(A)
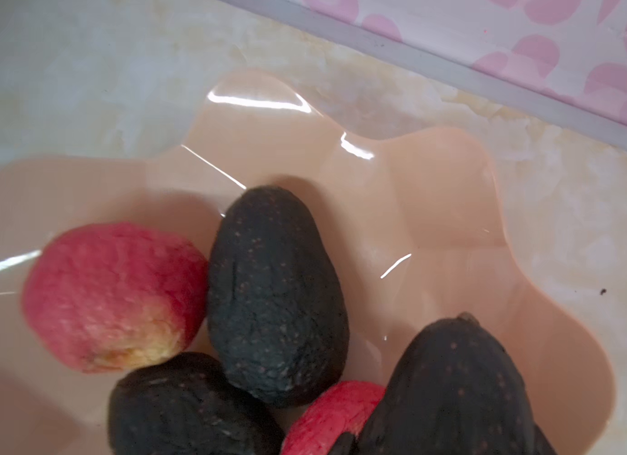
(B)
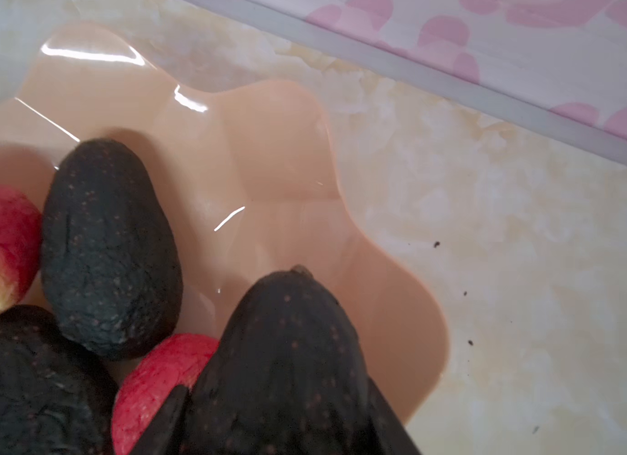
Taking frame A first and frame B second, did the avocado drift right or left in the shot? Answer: Left
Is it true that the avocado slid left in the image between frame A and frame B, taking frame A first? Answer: Yes
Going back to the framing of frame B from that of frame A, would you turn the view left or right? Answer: Right
